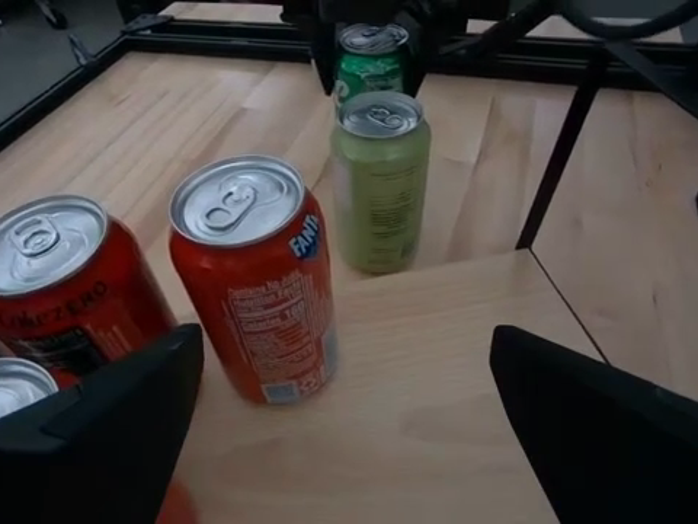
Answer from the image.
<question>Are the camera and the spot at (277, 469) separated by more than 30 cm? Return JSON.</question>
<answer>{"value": false}</answer>
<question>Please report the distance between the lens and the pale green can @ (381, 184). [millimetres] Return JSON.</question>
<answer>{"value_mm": 303}</answer>
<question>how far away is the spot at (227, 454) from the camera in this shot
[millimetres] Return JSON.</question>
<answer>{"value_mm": 245}</answer>
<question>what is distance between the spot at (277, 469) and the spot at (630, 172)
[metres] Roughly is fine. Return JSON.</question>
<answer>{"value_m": 0.40}</answer>
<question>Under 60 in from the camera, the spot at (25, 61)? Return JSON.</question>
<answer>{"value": false}</answer>
